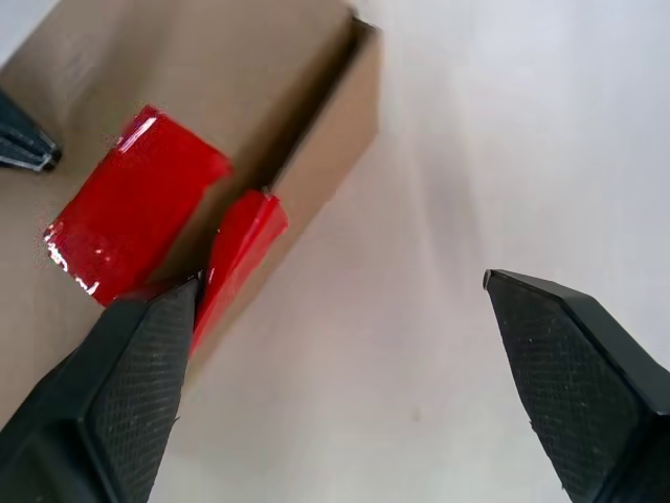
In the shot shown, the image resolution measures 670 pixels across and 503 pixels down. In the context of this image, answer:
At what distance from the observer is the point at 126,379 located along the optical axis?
63 mm

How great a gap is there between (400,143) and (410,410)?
93 millimetres

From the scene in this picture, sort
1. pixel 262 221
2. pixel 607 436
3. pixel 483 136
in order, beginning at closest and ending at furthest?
pixel 607 436 → pixel 262 221 → pixel 483 136

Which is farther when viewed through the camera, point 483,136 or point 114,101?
point 483,136

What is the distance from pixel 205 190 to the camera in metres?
0.095

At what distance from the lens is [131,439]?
0.064 meters

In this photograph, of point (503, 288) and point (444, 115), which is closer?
point (503, 288)

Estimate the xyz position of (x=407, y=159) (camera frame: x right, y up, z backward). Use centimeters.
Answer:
(2.9, 3.3, -15.0)

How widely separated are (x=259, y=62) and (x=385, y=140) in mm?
66

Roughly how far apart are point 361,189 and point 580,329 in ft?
0.313

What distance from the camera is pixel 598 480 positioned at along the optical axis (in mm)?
64

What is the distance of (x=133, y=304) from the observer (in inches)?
2.82

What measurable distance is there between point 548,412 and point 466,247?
70 mm

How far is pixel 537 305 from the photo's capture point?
0.261 feet

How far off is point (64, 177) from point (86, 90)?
0.023 meters

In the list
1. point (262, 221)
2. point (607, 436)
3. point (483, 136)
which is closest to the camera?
point (607, 436)

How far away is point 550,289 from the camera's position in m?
0.079

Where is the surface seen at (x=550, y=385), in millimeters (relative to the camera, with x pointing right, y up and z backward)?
(41, -25, -75)

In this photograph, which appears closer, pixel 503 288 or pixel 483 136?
pixel 503 288

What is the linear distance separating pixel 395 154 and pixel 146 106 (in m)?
0.086

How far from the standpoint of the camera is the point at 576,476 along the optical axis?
0.068 m

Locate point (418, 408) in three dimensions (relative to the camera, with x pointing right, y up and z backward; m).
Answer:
(0.028, -0.049, -0.128)

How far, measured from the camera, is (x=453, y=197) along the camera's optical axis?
0.144 m
